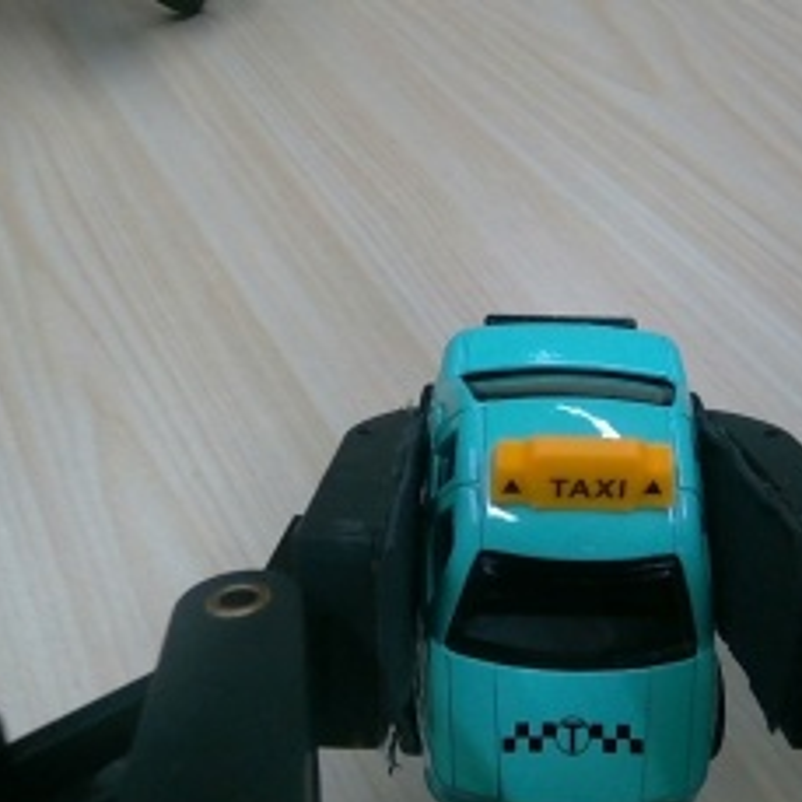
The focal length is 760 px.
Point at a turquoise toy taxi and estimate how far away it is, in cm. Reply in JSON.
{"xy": [565, 576], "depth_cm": 7.3}
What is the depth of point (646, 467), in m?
0.073
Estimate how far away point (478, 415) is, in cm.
8.0
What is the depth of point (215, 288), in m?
0.183
